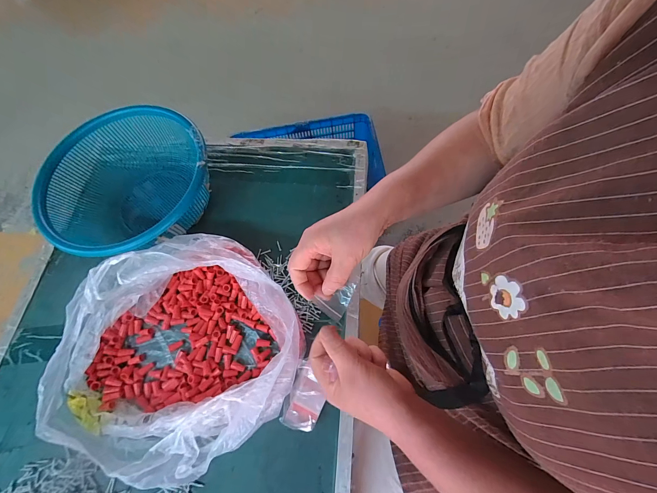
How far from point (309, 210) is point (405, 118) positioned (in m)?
1.346

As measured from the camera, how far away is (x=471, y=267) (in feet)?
0.851

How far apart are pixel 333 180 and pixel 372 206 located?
279 mm

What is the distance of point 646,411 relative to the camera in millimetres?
148

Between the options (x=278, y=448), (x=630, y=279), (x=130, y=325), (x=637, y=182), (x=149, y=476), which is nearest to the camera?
(x=630, y=279)

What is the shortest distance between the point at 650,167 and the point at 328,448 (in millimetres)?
451

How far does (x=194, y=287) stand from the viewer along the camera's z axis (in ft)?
1.630

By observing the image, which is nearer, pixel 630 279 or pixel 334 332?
pixel 630 279

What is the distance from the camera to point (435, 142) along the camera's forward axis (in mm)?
353

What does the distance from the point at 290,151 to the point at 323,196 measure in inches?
5.25

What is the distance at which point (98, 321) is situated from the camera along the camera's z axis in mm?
448

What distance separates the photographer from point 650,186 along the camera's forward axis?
0.160 meters

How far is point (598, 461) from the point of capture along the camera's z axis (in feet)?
0.549

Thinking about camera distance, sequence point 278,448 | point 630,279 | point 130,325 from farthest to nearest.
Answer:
point 130,325 > point 278,448 > point 630,279

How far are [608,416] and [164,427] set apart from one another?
17.61 inches

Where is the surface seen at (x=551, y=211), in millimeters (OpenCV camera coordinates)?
(147, -23, 192)

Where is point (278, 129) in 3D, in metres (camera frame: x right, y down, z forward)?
(-0.204, -0.477, 1.191)

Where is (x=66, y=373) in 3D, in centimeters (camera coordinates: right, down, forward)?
(-38.4, 18.6, 42.7)

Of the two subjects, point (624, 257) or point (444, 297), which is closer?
point (624, 257)

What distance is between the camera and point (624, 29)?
18.3 centimetres

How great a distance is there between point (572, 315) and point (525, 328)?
0.035 m

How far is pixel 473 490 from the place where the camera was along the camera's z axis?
0.253 m

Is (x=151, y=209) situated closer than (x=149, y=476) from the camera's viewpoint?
No
